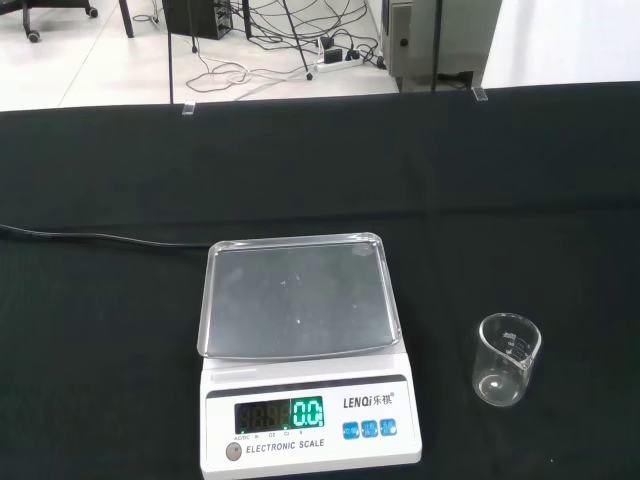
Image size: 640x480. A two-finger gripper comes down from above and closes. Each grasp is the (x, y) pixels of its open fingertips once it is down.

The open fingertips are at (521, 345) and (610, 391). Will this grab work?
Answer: No

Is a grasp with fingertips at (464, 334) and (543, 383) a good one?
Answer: Yes

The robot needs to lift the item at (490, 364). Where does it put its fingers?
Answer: [[463, 340], [546, 366]]

